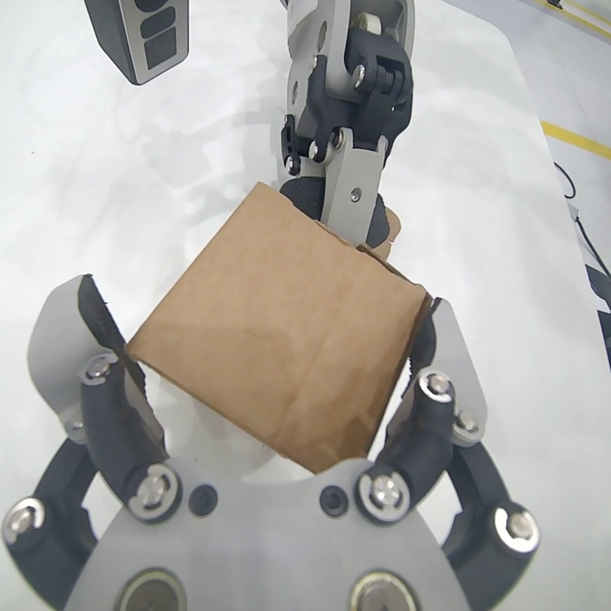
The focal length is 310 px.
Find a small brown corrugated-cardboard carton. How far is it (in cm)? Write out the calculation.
Position in the image: (286, 328)
Edges: (191, 265), (388, 394)
Size in the image = √((388 - 191)² + (394 - 265)²) = 235 px
Real size ≈ 8.2 cm
Depth = focal length · real size / size in the image = 310 · 8.2 / 235 = 10.8 cm
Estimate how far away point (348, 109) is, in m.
0.12
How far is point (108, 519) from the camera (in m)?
0.13
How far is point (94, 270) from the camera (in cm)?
17.5
